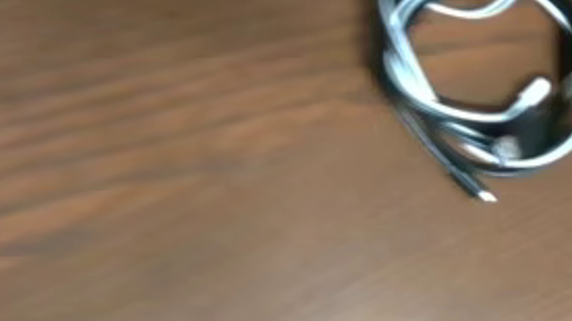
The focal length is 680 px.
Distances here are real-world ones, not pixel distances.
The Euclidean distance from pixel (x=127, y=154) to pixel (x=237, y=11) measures 3.5 inches.
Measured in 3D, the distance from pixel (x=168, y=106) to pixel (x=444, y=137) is 5.4 inches.
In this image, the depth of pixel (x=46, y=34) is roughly 13.8 inches.
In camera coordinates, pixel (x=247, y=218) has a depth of 13.5 inches.
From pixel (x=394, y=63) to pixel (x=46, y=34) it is 6.5 inches.
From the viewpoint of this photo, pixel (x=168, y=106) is 13.7 inches away.
